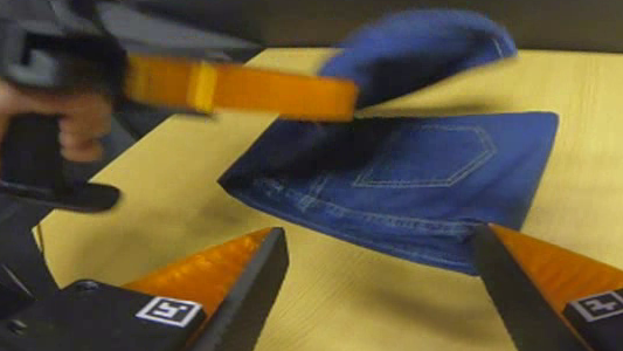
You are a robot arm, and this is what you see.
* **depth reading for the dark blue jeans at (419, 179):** 35.2 cm
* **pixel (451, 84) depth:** 44.6 cm
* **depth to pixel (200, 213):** 47.4 cm
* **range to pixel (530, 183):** 28.8 cm
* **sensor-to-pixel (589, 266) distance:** 9.7 cm
